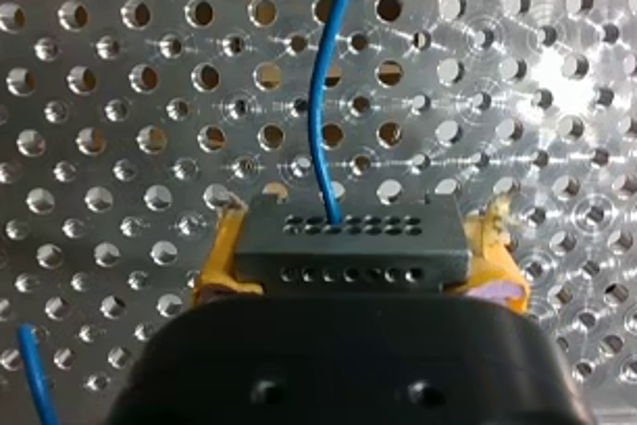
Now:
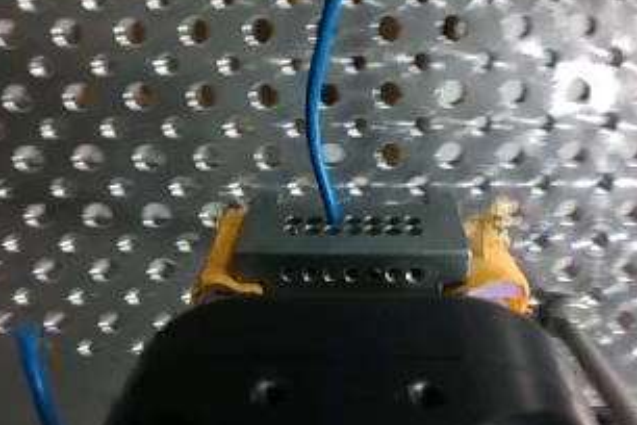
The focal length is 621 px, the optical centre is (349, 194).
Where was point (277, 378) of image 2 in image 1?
on the gripper
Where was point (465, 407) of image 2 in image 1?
on the gripper
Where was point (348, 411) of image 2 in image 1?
on the gripper
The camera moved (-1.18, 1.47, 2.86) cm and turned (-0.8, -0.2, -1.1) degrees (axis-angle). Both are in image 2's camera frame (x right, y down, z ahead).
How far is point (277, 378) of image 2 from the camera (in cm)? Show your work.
Same point in image 1: it moves with the camera, so can't triangulate
Depth ≈ 7.5 cm
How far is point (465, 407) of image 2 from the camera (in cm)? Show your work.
Same point in image 1: it moves with the camera, so can't triangulate
Depth ≈ 7.1 cm
